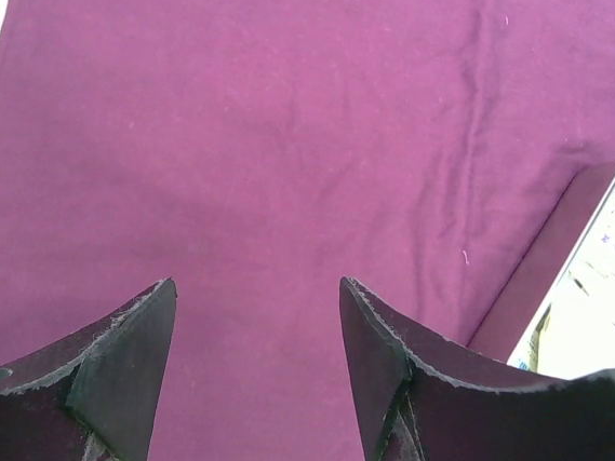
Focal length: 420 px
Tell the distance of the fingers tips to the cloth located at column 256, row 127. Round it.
13 centimeters

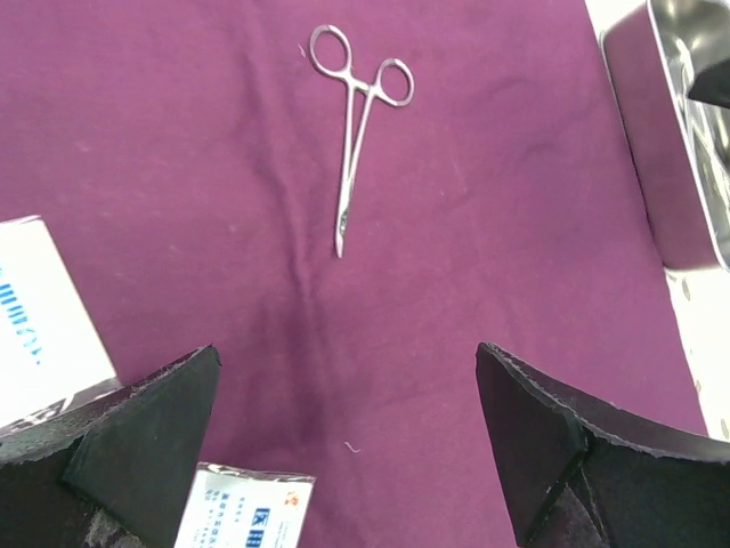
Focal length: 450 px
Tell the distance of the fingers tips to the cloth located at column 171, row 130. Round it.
13 centimeters

